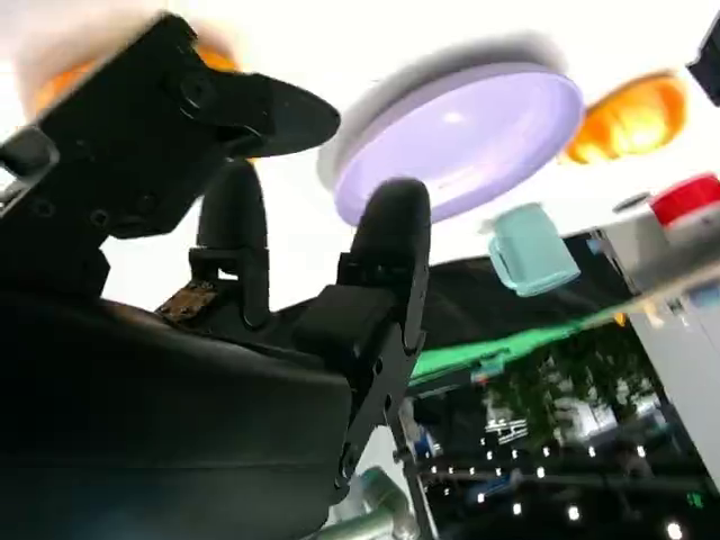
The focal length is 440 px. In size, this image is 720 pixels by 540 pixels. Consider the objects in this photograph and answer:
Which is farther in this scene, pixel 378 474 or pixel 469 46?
pixel 378 474

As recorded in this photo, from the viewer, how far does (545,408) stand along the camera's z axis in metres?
3.905

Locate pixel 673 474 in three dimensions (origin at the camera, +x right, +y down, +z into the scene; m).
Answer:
(2.551, 1.633, 3.555)

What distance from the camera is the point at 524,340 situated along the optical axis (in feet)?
3.685

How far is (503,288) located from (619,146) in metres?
0.704

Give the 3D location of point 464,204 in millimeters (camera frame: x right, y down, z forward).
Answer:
(98, -66, 417)

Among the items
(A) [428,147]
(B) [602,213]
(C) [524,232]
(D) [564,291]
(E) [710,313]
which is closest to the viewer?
(A) [428,147]

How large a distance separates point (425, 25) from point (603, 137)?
0.674 feet

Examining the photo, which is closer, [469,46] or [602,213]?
[469,46]

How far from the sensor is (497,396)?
404.4cm

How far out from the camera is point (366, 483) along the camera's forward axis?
1.392m

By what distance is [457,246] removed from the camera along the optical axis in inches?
23.80

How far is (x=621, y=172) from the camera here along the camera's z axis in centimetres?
52.5

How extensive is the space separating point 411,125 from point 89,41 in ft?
0.632

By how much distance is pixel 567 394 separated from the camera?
3.779m

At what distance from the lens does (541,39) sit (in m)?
0.265

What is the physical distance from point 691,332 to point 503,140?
239.9 centimetres

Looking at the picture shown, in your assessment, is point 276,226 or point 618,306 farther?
point 618,306

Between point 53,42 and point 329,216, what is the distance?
248 millimetres

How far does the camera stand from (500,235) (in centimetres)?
54.5

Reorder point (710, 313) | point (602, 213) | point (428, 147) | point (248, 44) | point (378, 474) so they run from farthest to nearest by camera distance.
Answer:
point (710, 313), point (378, 474), point (602, 213), point (428, 147), point (248, 44)

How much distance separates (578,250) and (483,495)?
12.813 feet

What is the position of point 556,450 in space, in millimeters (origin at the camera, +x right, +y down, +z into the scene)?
(1816, 1637, 4054)
